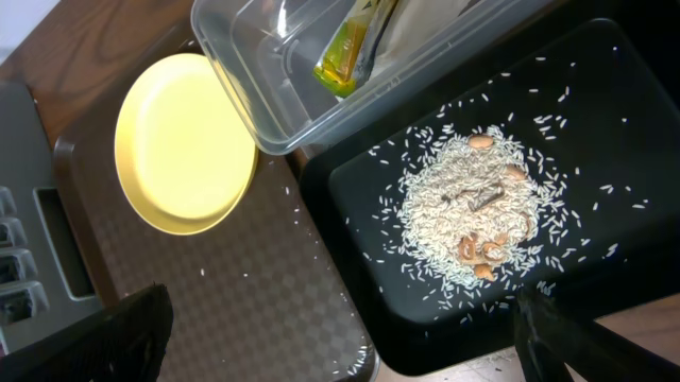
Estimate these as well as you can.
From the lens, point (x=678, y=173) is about 22.6 cm away.
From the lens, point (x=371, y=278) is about 30.3 cm away.
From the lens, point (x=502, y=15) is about 20.1 cm away.
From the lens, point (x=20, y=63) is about 47.3 cm away.
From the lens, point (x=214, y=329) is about 36.6 cm away.
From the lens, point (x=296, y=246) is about 32.9 cm away.
